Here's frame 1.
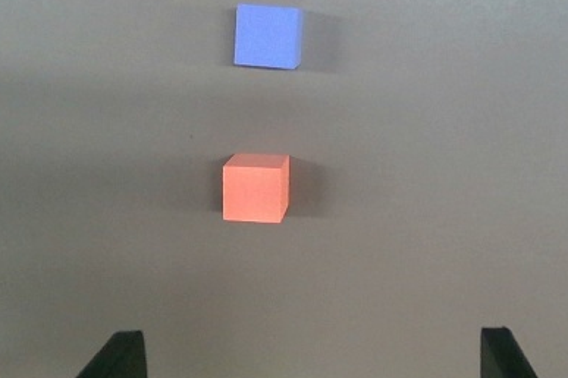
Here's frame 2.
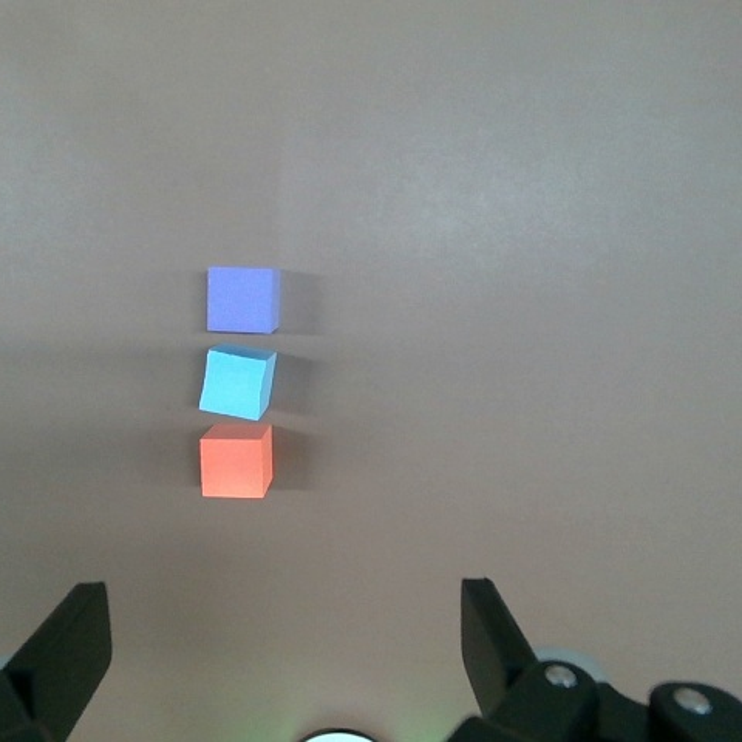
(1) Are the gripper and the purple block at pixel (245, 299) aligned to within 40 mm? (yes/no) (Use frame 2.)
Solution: no
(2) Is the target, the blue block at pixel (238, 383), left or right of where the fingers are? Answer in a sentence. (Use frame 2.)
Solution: The lateral correction needed for the blue block at pixel (238, 383) is to the left.
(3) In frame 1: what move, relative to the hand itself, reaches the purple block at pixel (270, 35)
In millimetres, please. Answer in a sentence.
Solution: Seen from the gripper's frame, the fingertips reach the purple block at pixel (270, 35) by moving 66 mm left, 109 mm up and 418 mm forward.
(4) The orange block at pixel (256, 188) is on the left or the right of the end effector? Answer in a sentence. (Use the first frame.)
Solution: Horizontally, the orange block at pixel (256, 188) is offset from the gripper to the left.
